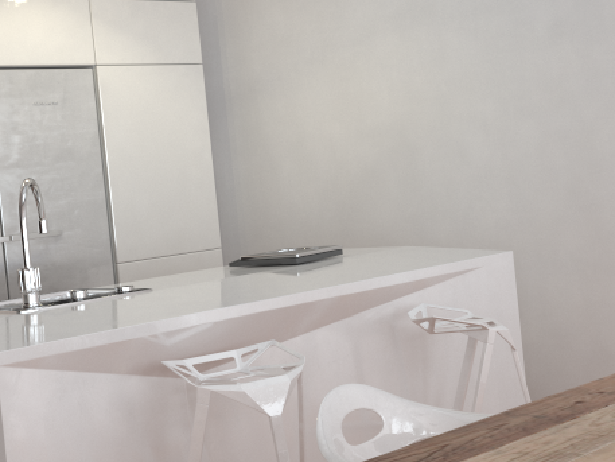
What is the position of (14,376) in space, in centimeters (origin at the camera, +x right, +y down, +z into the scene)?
(-72, 36, 294)

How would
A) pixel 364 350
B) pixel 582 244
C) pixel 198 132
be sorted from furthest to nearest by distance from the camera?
pixel 198 132
pixel 582 244
pixel 364 350

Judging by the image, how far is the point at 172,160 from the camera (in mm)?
5720

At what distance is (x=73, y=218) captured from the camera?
533 cm

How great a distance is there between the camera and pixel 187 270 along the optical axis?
5.76m

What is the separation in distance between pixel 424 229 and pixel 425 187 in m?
0.19

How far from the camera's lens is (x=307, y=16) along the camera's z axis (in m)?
5.68

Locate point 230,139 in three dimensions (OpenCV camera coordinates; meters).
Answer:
(-0.40, -0.47, 6.17)

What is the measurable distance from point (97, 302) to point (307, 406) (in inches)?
28.5

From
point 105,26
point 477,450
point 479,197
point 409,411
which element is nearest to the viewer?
point 477,450

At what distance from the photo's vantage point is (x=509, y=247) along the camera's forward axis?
4991 mm

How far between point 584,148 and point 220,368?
192 cm

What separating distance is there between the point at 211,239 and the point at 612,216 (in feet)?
6.78

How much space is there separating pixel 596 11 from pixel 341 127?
1440 mm

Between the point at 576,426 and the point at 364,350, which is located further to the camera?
the point at 364,350

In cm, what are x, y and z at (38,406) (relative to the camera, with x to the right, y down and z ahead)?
(-68, 44, 300)

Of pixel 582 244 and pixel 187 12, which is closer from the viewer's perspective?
pixel 582 244

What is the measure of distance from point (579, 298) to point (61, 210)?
2262mm

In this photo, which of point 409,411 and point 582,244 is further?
point 582,244

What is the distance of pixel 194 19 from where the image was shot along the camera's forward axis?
5.85 m

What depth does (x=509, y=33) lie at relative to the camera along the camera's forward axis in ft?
16.0

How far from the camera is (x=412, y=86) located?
5269 mm

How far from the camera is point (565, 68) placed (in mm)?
4704
